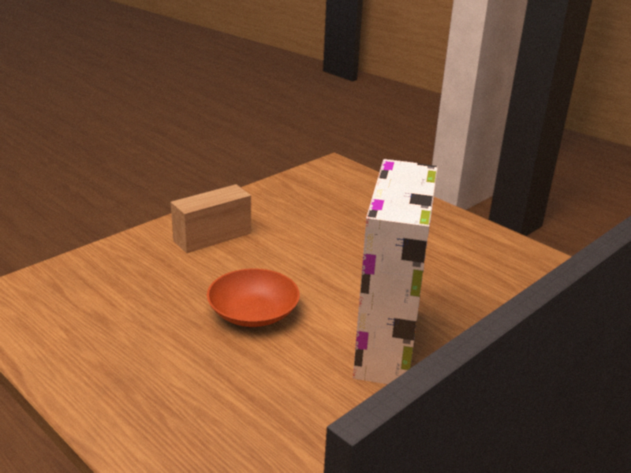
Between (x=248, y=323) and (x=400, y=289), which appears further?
(x=248, y=323)

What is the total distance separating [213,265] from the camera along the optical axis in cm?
113.6

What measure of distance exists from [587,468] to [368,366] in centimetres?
26.8

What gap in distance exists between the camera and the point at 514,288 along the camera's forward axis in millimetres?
1114

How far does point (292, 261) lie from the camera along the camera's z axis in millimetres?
1154

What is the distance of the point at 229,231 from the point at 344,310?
0.25m

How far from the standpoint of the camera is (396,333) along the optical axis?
0.88 meters

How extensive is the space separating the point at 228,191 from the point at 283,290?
221 millimetres

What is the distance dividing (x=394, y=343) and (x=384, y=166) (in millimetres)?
215

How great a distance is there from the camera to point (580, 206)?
9.101 ft

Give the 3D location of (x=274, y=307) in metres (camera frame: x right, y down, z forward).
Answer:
(-0.057, 0.098, 1.042)

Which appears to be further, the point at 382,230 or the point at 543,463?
the point at 382,230

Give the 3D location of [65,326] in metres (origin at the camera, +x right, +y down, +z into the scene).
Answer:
(-0.328, 0.119, 0.991)

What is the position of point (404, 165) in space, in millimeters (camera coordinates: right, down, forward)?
(110, -88, 933)

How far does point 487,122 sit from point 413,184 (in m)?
1.78

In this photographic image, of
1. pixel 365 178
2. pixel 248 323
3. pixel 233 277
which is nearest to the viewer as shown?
pixel 248 323

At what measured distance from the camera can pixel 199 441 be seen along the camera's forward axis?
82.6 cm

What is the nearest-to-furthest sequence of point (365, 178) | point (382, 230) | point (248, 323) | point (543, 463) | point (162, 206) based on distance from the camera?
1. point (543, 463)
2. point (382, 230)
3. point (248, 323)
4. point (365, 178)
5. point (162, 206)

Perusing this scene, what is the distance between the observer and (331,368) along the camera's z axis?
3.086 feet

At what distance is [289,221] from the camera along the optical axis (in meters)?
1.26

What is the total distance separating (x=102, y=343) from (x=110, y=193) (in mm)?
1830

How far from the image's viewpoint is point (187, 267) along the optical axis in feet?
3.70

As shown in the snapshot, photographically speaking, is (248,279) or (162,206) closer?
(248,279)
